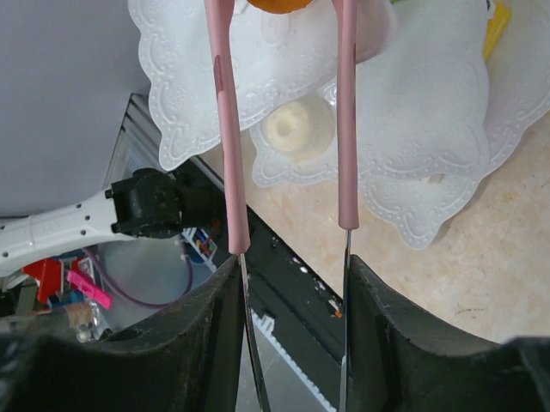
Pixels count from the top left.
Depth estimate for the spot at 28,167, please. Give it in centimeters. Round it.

Approximately 71 centimeters

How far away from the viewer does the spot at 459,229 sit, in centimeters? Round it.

Approximately 36 centimeters

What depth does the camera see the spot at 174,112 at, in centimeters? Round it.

Approximately 21 centimeters

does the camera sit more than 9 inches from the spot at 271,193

Yes

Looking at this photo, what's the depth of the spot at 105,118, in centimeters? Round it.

Approximately 74 centimeters

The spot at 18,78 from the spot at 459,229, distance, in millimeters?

Approximately 673 millimeters

